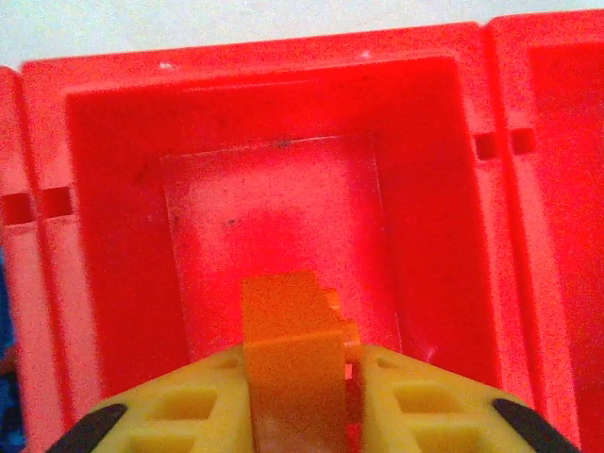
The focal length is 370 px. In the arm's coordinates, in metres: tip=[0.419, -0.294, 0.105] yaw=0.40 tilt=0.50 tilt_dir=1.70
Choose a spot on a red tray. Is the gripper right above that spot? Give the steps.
Red tray: at (365, 159)
Spot straight below the gripper: (308, 364)
Offset right in the image ≈ 0.037 m
Offset up in the image ≈ 0.068 m
Image right, in the arm's axes = (cos(yaw), sin(yaw)) = (cos(0.40), sin(0.40)) = (0.921, 0.389)
Image up, in the arm's axes = (-sin(yaw), cos(yaw)) = (-0.389, 0.921)
Move = offset right * image right + offset up * image up = 0.037 * (0.921, 0.389) + 0.068 * (-0.389, 0.921) = (0.008, 0.077) m
Goal = tip + move = (0.419, -0.294) + (0.008, 0.077) = (0.427, -0.217) m
Length of the move = sqrt(0.008^2 + 0.077^2) = 0.077 m
Lined up (within 0.02 m)? 0.077 >= 0.02, so no
